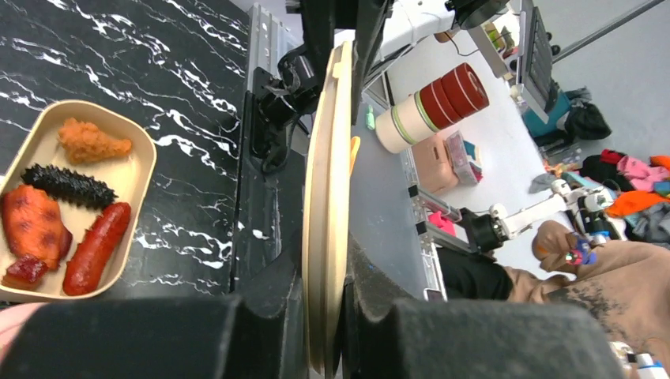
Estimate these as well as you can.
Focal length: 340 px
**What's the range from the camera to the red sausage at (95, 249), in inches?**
11.7 in

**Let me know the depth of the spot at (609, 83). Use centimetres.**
224.2 cm

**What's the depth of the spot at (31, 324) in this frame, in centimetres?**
3.2 cm

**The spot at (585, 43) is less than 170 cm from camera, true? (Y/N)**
N

